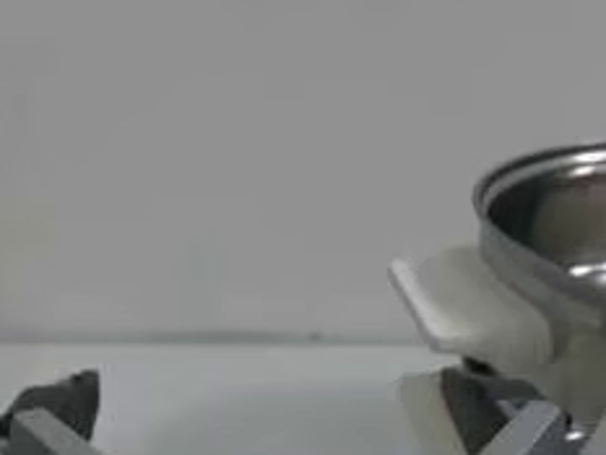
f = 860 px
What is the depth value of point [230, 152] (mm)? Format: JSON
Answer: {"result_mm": 695}
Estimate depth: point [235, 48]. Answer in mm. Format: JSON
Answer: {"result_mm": 669}
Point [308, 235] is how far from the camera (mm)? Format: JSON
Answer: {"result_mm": 717}
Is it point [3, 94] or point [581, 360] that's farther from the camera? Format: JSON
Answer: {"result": "point [3, 94]"}
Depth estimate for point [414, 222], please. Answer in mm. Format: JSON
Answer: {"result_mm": 715}
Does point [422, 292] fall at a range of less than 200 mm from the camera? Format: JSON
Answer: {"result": false}
